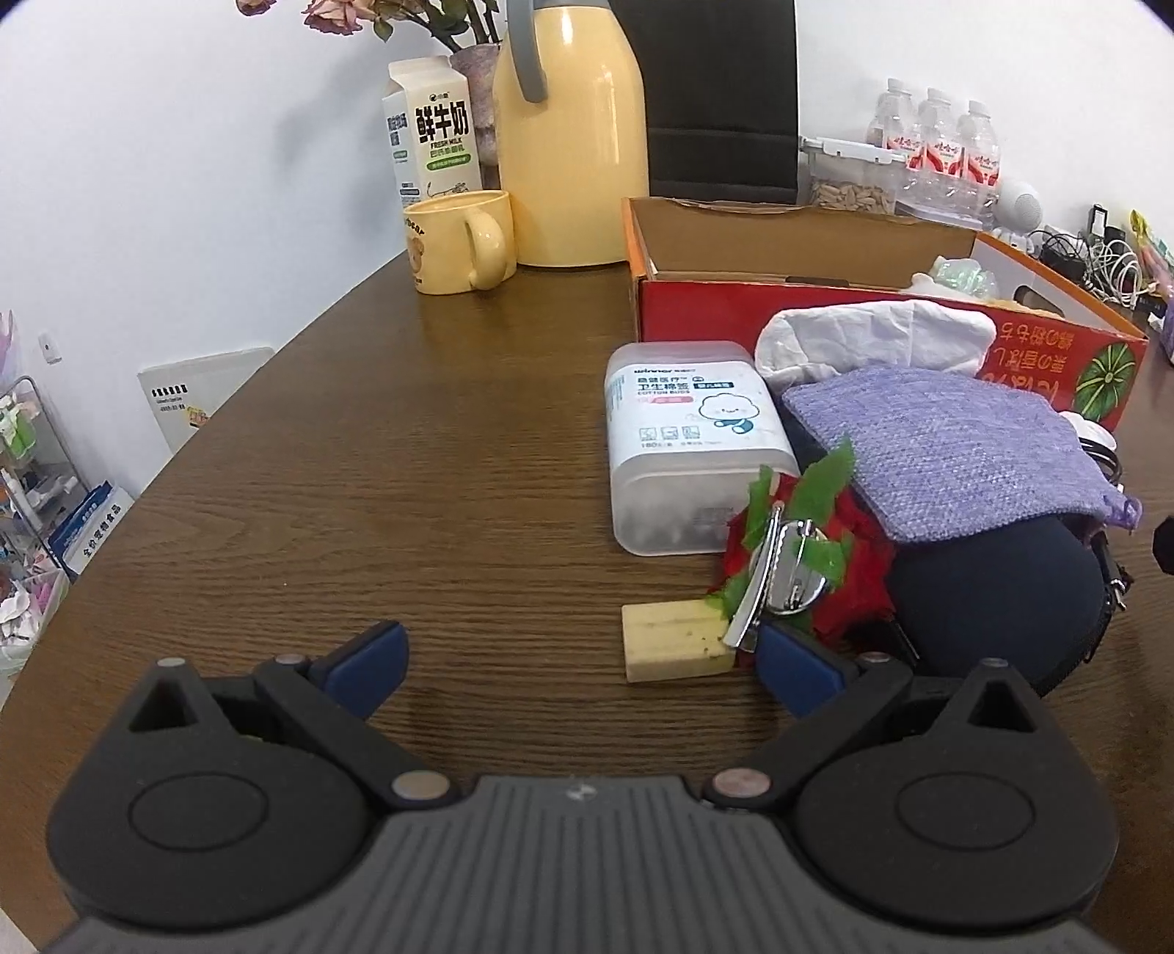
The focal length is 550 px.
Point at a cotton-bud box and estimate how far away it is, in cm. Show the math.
Position in the image: (690, 448)
Endpoints: (609, 451), (789, 441)
Size in pixels = √((789 - 609)² + (451 - 441)²) = 180 px
True size ≈ 6.0 cm
Depth = focal length · true size / size in pixels = 550 · 6.0 / 180 = 18.3 cm
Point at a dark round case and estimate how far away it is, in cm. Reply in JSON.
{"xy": [991, 595], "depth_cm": 12.1}
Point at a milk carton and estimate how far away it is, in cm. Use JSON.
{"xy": [434, 133], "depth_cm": 45.4}
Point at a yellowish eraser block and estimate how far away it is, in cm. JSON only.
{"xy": [672, 643], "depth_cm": 14.8}
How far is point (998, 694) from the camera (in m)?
0.07
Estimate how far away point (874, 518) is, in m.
0.13
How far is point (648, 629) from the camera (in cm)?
15.3
